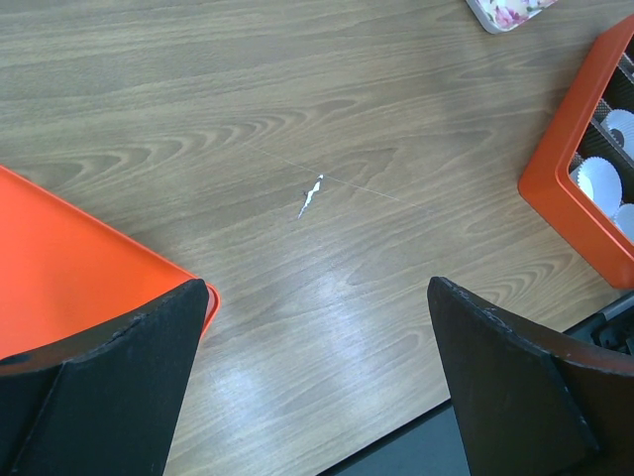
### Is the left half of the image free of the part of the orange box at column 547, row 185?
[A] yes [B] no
[A]

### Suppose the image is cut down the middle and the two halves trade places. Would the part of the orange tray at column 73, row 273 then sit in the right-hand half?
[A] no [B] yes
[B]

